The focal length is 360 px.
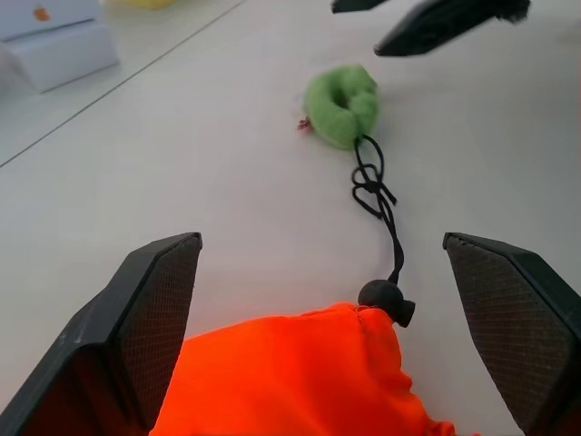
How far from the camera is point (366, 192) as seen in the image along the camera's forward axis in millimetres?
203

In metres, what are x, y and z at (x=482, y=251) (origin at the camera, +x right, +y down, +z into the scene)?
(0.046, 0.008, 0.086)

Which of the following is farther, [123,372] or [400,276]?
[400,276]

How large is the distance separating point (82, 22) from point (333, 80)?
0.238 m

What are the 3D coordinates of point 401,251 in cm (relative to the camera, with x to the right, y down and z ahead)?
(5.4, 1.6, 17.2)

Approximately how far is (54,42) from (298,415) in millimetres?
344

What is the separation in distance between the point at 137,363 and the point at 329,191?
0.155 metres

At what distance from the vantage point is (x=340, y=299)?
156 mm

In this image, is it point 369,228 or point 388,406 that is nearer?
point 388,406

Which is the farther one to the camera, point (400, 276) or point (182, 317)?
point (400, 276)

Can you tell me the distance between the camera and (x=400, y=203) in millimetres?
195

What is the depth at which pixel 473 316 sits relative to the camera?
90mm

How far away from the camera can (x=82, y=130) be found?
26.1 cm

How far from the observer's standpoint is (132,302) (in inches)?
2.55

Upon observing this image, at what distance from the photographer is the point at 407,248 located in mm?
174

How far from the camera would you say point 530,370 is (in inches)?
2.66

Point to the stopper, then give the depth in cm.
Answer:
(386, 301), 12.7 cm

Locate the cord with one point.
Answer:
(377, 194)

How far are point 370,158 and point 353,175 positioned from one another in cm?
1.9
